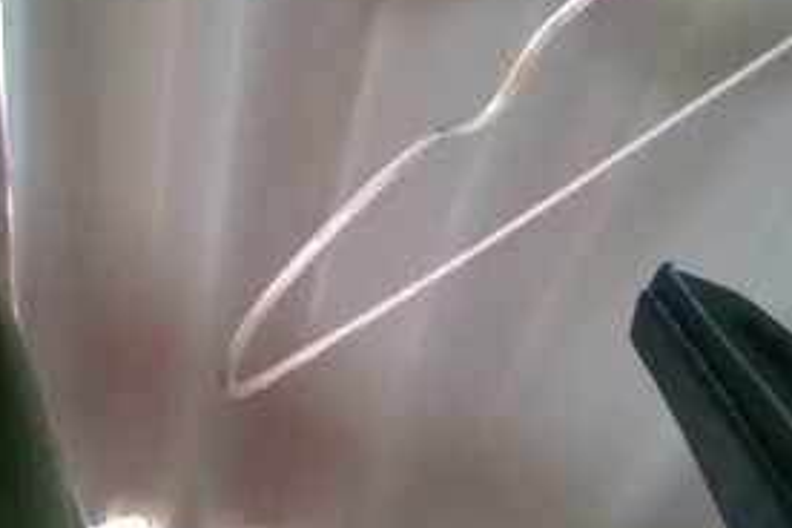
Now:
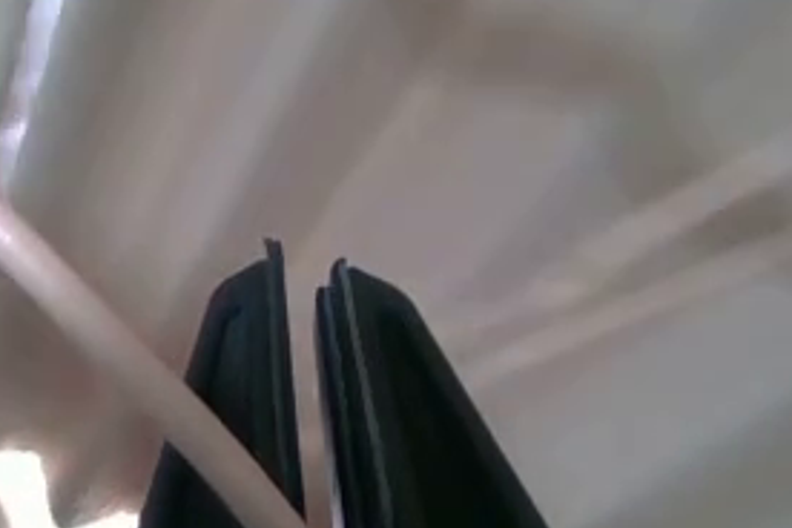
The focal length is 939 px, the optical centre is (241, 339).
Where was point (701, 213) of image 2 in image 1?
[708, 49]
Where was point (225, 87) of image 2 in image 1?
[196, 87]
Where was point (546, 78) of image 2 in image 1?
out of view
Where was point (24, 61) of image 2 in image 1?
[6, 128]
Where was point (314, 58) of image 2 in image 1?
[268, 28]
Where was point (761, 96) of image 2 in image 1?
out of view
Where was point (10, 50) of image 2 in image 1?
out of view
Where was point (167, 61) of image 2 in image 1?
[135, 81]
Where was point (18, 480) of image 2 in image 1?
out of view
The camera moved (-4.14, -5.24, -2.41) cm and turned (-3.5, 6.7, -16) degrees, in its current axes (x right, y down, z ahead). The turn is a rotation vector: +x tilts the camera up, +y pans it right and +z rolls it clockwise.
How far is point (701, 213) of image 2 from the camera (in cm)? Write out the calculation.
Match in image 1: (708, 49)
Lens distortion: small
Without the rotation = (708, 49) rotated by (3.5, -6.7, 16) degrees = (651, 124)
Shift in y = 124 - 213 = -89 px
Pixels from centre = 124 - 339 = -215 px
Depth = (focal length × move down - pixels from centre × move ahead) / shift = (939 × (-5.24) - (-215) × (-2.41)) / (-89) = (-4920.36 - 518.15) / (-89) = -5438.51 / (-89) = 61.1 cm
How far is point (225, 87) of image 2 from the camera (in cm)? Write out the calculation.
Match in image 1: (196, 87)
Lens distortion: small
Without the rotation = (196, 87) rotated by (3.5, -6.7, 16) degrees = (166, 5)
Shift in y = 5 - 87 = -82 px
Pixels from centre = 5 - 339 = -334 px
Depth = (focal length × move down - pixels from centre × move ahead) / shift = (939 × (-5.24) - (-334) × (-2.41)) / (-82) = (-4920.36 - 804.94) / (-82) = -5725.3 / (-82) = 69.8 cm
